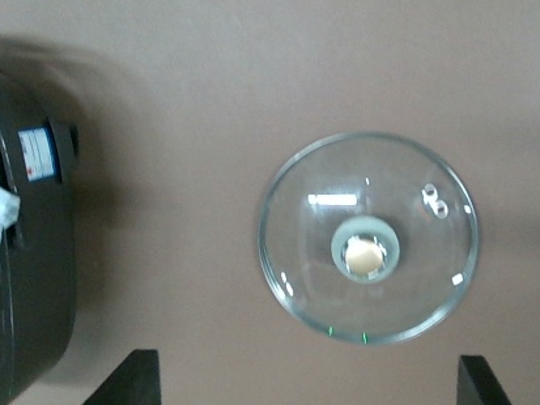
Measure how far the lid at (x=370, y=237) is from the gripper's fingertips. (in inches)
approx 14.2 inches
